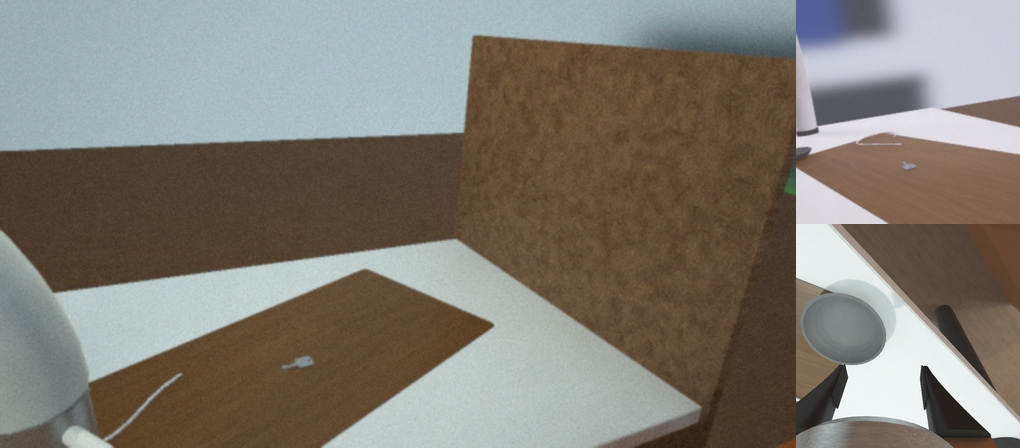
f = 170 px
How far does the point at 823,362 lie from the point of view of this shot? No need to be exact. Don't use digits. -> Twenty-two centimetres.
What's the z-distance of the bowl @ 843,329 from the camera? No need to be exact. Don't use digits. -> Nineteen centimetres.
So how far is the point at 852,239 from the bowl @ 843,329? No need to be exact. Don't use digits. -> Nine centimetres.
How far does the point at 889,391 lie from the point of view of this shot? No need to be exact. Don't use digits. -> Twenty-five centimetres.
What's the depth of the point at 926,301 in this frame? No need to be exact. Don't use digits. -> Eighty-two centimetres.
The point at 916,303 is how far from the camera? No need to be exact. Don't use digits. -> Eighty-three centimetres.
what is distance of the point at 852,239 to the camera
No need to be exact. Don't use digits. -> Sixteen centimetres.
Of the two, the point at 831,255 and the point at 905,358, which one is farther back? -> The point at 905,358.
